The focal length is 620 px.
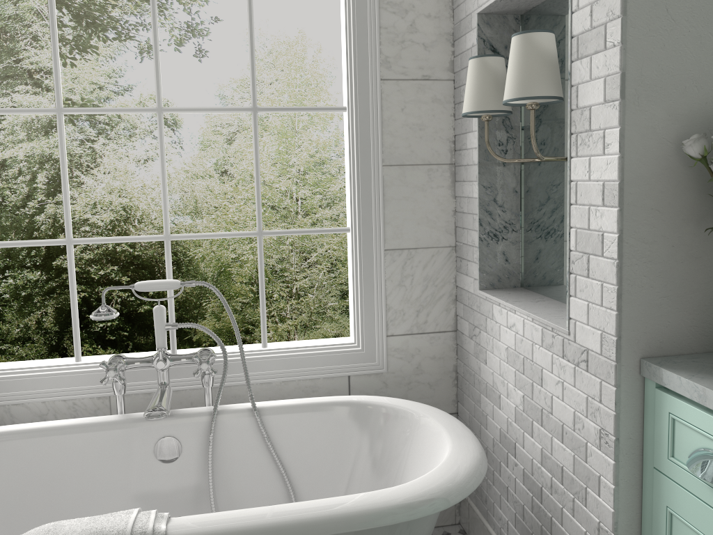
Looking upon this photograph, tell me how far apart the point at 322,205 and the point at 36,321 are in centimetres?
365

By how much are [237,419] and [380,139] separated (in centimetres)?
128

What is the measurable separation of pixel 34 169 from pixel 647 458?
723cm

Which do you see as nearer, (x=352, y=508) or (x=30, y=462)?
(x=352, y=508)

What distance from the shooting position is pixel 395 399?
95.6 inches

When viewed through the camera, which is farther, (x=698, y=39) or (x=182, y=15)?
(x=182, y=15)

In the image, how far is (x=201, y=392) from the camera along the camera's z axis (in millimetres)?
2615

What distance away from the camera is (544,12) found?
225cm

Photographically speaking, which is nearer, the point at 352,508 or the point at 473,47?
the point at 352,508

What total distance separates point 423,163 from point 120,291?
574 centimetres

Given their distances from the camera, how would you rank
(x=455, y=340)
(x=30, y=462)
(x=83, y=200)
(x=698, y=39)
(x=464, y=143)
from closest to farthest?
(x=698, y=39) < (x=30, y=462) < (x=464, y=143) < (x=455, y=340) < (x=83, y=200)

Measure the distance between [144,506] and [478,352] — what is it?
1415 millimetres

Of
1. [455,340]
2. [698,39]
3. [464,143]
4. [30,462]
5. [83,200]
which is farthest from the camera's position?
[83,200]

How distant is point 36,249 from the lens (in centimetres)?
720

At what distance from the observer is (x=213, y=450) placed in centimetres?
234

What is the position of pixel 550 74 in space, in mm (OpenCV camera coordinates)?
(575, -496, 1828)

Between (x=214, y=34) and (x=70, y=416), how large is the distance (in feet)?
19.0

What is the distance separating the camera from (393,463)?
91.0 inches

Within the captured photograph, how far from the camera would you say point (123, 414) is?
7.69 ft

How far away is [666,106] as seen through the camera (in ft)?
5.10

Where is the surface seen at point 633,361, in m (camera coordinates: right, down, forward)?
(0.72, 0.31, 1.61)

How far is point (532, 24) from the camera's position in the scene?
2.35 metres

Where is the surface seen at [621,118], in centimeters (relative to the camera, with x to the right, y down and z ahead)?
(66, -31, 153)
